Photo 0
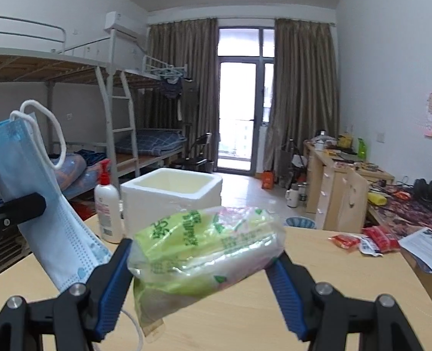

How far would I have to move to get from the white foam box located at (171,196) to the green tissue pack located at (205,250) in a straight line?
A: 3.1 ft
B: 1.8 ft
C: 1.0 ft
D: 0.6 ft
C: 1.0 ft
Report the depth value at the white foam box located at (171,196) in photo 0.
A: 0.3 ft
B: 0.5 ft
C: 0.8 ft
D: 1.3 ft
D: 1.3 ft
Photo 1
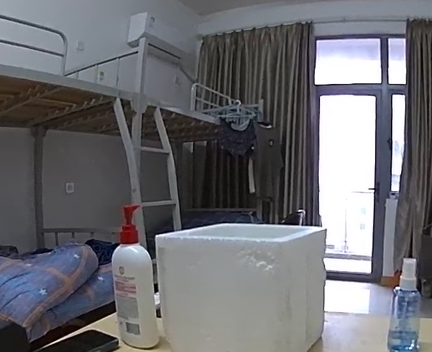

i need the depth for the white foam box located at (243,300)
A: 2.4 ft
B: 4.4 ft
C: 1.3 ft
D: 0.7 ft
C: 1.3 ft
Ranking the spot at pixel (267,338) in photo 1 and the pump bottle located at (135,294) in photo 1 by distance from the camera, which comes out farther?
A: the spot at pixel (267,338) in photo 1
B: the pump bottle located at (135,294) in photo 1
B: the pump bottle located at (135,294) in photo 1
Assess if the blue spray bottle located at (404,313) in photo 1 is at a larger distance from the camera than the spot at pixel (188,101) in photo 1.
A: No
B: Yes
A: No
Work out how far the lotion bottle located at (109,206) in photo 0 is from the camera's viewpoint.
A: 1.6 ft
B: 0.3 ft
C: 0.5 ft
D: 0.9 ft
A: 1.6 ft
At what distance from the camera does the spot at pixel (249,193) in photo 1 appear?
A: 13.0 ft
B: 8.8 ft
A: 13.0 ft
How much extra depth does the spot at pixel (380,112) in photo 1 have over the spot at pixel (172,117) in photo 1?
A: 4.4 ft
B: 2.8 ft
B: 2.8 ft
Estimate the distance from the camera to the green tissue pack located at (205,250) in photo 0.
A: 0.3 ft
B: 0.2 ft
A: 0.3 ft
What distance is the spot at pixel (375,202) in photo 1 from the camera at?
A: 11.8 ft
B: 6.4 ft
A: 11.8 ft
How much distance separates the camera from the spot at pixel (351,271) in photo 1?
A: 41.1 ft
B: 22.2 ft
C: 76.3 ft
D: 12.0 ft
D: 12.0 ft
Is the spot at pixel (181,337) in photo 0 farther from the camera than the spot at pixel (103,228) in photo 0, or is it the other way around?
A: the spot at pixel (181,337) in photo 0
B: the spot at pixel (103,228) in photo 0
B: the spot at pixel (103,228) in photo 0
